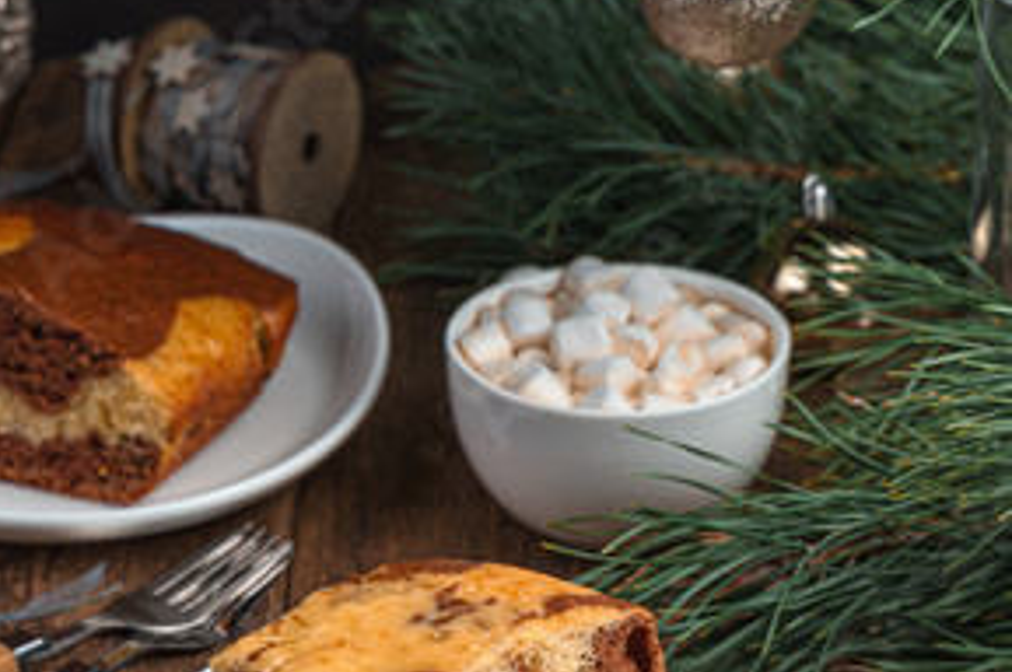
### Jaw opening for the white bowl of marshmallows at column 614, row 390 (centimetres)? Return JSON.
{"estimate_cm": 9.6}

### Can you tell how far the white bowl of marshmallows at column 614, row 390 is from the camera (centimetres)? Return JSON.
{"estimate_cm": 90.3}

